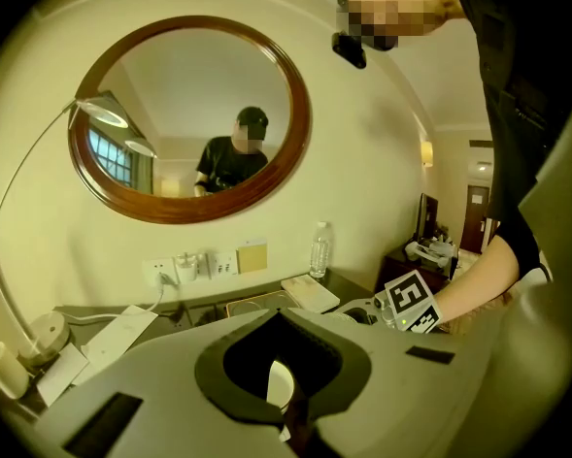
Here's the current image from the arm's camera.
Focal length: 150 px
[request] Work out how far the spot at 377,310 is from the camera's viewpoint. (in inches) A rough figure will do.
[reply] Approximately 9 inches.
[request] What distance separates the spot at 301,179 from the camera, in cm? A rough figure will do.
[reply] Approximately 53 centimetres.
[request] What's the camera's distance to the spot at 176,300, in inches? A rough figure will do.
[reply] The camera is 14 inches from the spot at 176,300.
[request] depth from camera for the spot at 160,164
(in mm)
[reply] The spot at 160,164 sits about 293 millimetres away.
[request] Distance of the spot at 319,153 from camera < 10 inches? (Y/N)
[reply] N.
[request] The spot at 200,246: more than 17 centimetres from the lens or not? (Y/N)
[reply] Y.
